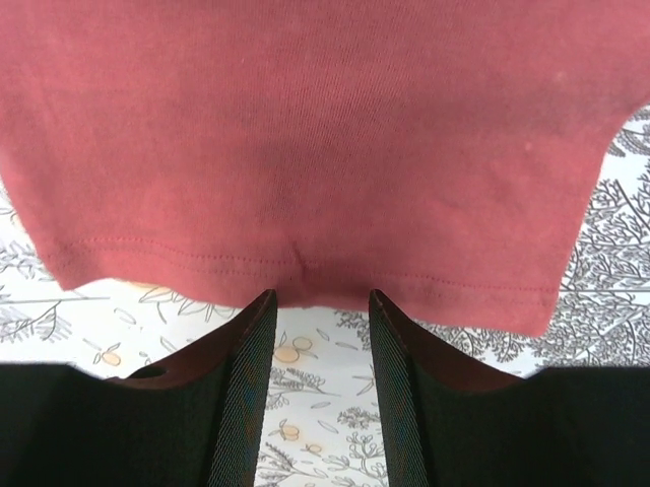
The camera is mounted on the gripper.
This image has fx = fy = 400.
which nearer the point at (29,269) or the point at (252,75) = point at (252,75)
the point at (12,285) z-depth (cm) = 17.4
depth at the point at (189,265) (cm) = 15.2
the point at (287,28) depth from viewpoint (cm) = 10.4
